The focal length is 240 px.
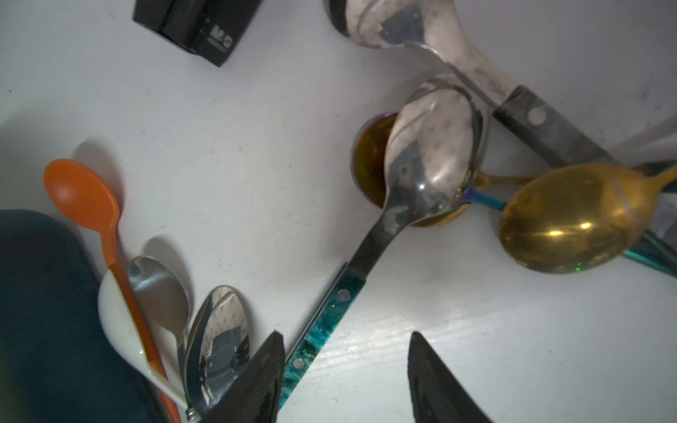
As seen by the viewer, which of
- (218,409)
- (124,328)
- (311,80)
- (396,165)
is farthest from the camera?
(124,328)

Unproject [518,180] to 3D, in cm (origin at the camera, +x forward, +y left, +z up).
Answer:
(10.5, -8.0, 1.3)

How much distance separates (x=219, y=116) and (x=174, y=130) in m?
0.031

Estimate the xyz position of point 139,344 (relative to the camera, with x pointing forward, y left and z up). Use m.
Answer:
(0.142, 0.119, -0.075)

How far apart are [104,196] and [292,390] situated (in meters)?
0.154

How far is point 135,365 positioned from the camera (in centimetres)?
14.3

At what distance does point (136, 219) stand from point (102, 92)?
0.244 feet

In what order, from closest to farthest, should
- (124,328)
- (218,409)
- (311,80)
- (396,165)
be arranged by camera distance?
(218,409) → (396,165) → (311,80) → (124,328)

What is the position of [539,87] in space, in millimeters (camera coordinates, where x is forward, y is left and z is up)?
(100, -86, 49)

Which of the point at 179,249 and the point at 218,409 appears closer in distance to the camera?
the point at 218,409

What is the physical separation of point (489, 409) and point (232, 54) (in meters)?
0.217

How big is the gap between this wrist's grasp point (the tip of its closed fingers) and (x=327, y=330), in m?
0.032

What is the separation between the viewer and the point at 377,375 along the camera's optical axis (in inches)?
5.16

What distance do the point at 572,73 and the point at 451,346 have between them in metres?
0.127

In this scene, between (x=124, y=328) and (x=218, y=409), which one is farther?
(x=124, y=328)

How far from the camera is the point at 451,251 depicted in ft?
0.384

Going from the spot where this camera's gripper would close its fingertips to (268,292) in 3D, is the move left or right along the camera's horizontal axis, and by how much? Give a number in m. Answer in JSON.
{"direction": "left", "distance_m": 0.041}

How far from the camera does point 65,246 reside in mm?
155

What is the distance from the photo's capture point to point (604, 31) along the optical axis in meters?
0.095

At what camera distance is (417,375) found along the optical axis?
0.082 metres

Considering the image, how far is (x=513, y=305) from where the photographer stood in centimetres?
11.3

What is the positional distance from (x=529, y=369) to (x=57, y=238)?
0.284m

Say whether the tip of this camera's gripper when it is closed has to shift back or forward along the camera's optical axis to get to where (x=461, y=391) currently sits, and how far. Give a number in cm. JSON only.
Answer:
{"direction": "back", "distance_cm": 3.0}

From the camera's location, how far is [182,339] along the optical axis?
0.483 feet

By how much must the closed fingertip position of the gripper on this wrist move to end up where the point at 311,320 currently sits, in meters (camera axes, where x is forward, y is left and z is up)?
(0.033, 0.015, -0.005)

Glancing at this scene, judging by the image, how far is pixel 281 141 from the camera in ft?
0.411

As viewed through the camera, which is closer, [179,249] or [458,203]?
[458,203]
